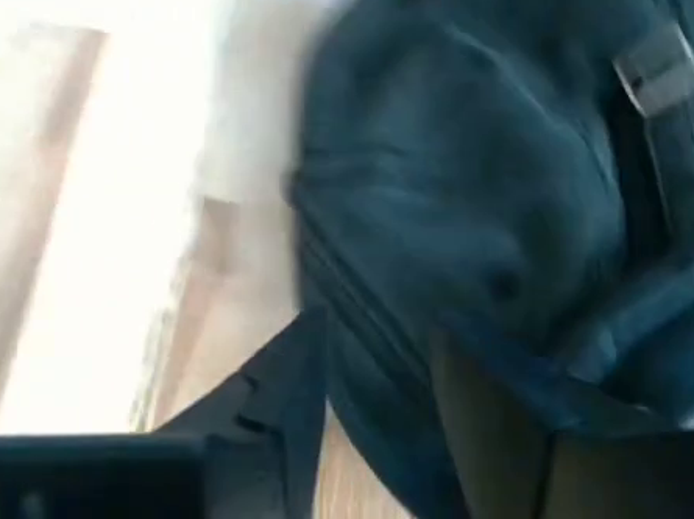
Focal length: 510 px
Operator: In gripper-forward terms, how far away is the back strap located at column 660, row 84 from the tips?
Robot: Approximately 0.079 meters.
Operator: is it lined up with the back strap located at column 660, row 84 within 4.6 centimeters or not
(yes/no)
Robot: No.
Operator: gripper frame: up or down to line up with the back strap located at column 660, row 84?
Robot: Up.
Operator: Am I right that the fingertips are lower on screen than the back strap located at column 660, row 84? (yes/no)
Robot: Yes.
